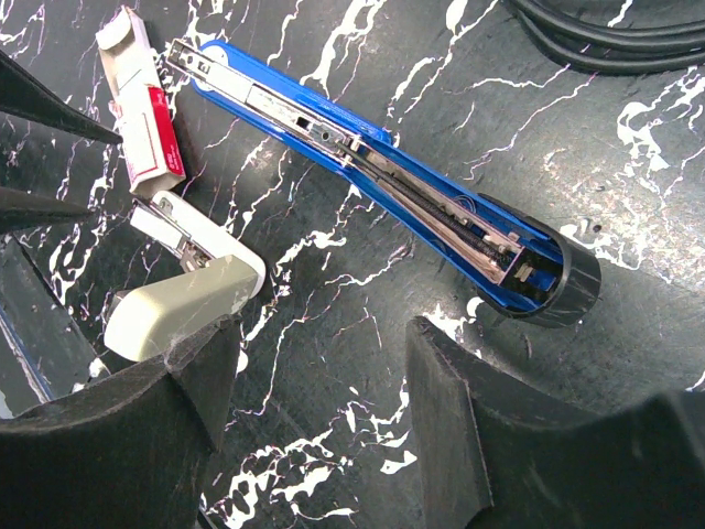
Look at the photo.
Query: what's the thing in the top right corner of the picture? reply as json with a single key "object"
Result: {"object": "black cable"}
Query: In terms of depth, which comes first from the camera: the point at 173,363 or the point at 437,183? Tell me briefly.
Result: The point at 173,363 is closer.
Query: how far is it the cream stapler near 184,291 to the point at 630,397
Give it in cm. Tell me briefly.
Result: Somewhere around 19.8 centimeters.
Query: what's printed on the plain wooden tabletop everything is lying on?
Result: the surface isn't plain wood, it's black with white marble-like veins.
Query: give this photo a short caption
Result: two staplers on a dark marbled surface
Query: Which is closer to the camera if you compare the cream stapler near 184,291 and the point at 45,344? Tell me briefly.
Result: The nearer one is the cream stapler near 184,291.
